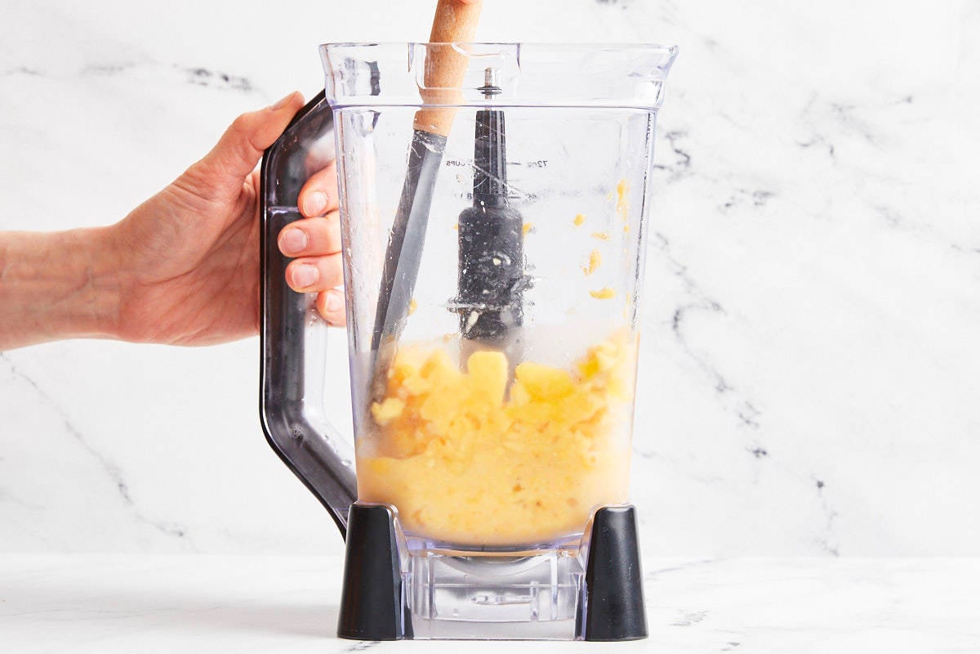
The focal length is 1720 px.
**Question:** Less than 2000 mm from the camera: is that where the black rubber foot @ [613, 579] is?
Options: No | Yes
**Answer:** Yes

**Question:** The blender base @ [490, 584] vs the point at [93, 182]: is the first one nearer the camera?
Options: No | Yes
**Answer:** Yes

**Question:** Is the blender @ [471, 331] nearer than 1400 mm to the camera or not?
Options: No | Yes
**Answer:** Yes

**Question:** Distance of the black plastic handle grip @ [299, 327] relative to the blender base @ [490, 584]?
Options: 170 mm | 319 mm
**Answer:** 170 mm

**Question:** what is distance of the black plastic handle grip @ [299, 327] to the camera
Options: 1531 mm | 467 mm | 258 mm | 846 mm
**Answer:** 846 mm

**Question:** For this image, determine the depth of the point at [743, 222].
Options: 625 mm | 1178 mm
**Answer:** 1178 mm

